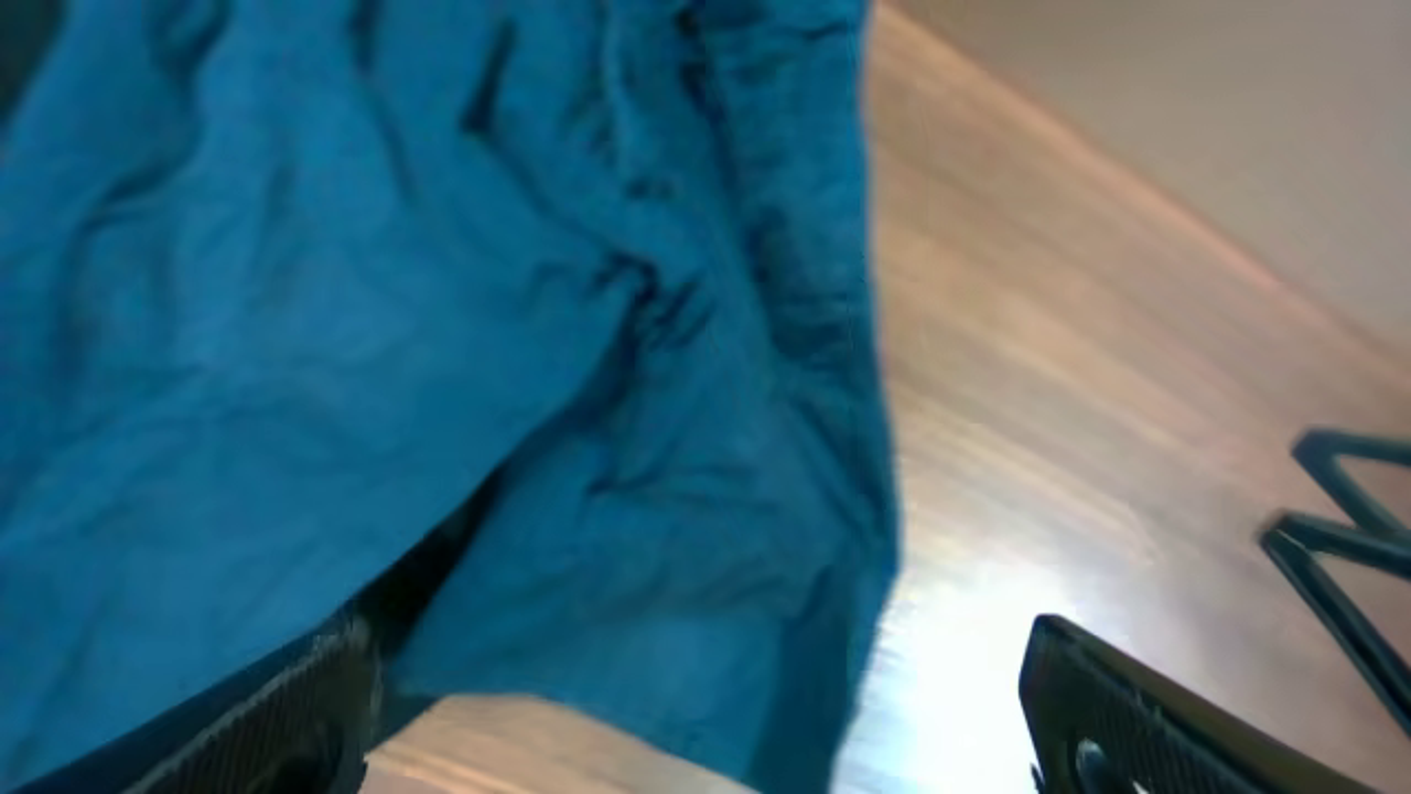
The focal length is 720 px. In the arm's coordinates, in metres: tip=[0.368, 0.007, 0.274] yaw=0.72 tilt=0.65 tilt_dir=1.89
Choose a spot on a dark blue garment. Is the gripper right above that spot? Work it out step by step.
Dark blue garment: pixel (433, 243)
Spot straight below the gripper: (561, 548)
Offset right in the picture ≈ -0.050 m
Offset up in the picture ≈ 0.104 m
Picture right, in the arm's axes = (cos(yaw), sin(yaw)) = (cos(0.72), sin(0.72)) = (0.752, 0.659)
Picture up, in the arm's axes = (-sin(yaw), cos(yaw)) = (-0.659, 0.752)
Move = offset right × picture right + offset up × picture up = -0.050 × (0.752, 0.659) + 0.104 × (-0.659, 0.752) = (-0.106, 0.045) m
Target = tip + move = (0.368, 0.007) + (-0.106, 0.045) = (0.262, 0.052) m
Length of the move = √((-0.106)² + 0.045²) = 0.115 m
Lined up (within 0.02 m)? 0.115 ≥ 0.02, so no
